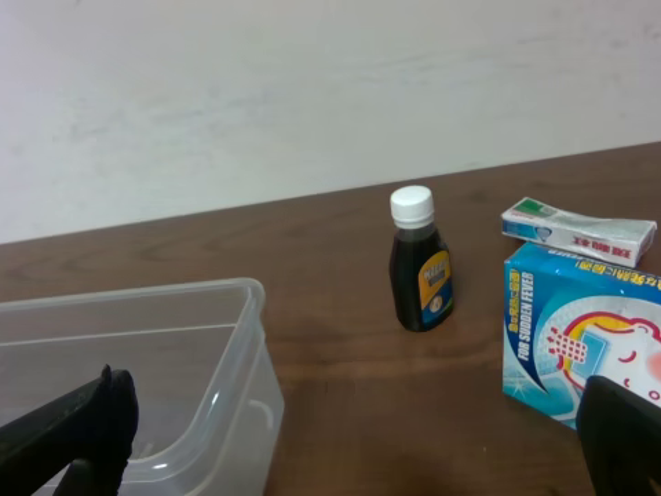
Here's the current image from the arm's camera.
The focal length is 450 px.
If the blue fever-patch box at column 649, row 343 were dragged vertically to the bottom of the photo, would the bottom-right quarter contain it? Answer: yes
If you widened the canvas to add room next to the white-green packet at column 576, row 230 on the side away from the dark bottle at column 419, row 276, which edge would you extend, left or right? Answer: right
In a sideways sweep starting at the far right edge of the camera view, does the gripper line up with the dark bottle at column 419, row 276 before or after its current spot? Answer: before
